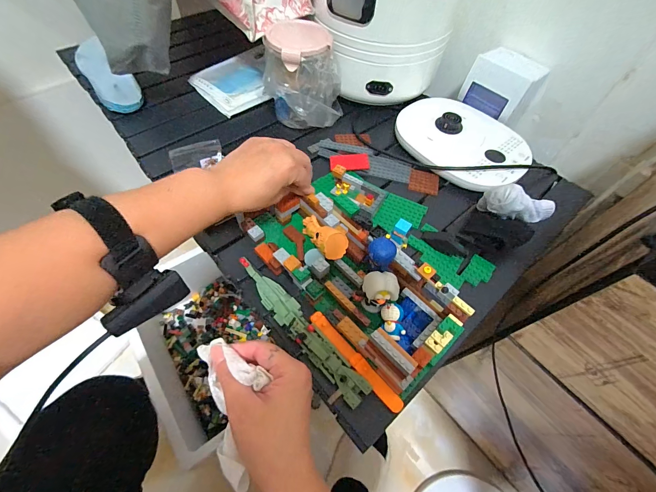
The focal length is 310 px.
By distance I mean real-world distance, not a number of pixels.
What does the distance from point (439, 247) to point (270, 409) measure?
315 mm

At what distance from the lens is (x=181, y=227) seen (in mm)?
269

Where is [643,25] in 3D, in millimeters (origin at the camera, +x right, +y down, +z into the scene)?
(471, -329, 456)

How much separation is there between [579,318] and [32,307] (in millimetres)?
460

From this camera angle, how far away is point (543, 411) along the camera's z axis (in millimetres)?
435

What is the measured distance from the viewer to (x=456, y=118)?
534mm

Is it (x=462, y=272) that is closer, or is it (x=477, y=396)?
(x=462, y=272)

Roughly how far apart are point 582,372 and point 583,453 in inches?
6.84

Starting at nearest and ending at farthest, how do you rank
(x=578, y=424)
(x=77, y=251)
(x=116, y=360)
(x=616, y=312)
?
(x=77, y=251) < (x=616, y=312) < (x=578, y=424) < (x=116, y=360)

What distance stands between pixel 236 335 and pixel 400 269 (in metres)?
0.577

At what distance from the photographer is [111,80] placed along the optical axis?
58.7cm

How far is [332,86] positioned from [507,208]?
335 mm

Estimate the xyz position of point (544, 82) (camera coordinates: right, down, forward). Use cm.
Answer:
(40.2, -30.4, 56.9)

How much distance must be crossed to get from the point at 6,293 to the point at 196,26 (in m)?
0.783

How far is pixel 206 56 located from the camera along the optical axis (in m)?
0.662

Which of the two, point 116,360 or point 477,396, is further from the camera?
point 116,360

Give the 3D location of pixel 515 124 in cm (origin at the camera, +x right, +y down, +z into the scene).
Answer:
(39.2, -25.3, 63.7)

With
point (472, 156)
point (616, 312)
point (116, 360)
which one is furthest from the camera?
point (116, 360)

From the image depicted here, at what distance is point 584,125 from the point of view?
577mm

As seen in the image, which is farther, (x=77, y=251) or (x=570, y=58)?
(x=570, y=58)

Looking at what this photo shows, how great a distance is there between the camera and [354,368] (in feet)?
1.108

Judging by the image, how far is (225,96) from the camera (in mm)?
580

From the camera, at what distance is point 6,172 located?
2.622ft
